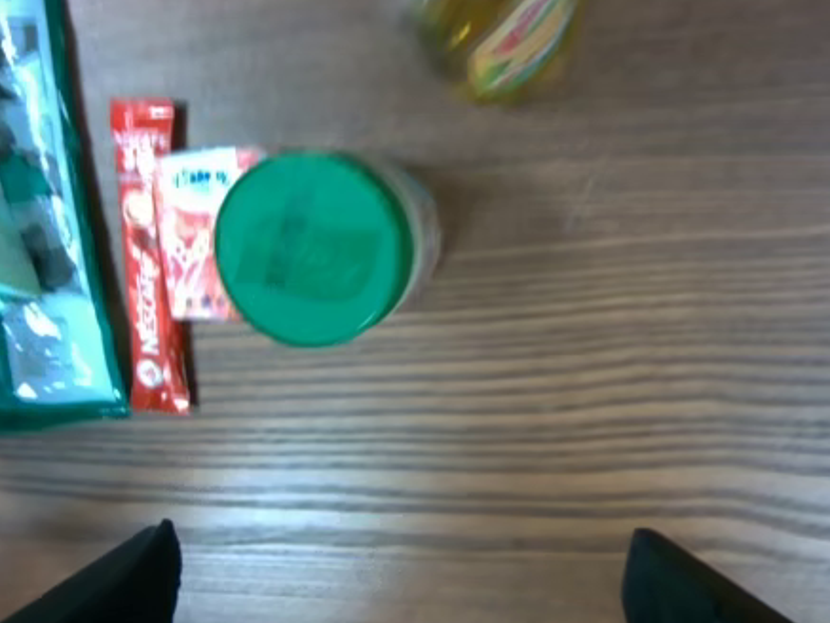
Question: Measured only along the gripper's pointing direction, how far away from the fingertips is the jar at pixel column 327, row 226?
1. 18.8 centimeters
2. 43.9 centimeters
3. 28.7 centimeters
4. 12.3 centimeters
Answer: 4

Question: Sideways move to line up with the jar at pixel column 327, row 226, please.
1. 2.4 centimeters to the left
2. 2.4 centimeters to the right
Answer: 1

Question: How far above or below the gripper's pointing line is the jar at pixel column 327, row 226 in the wrist camera image?
Answer: 1.9 centimeters up

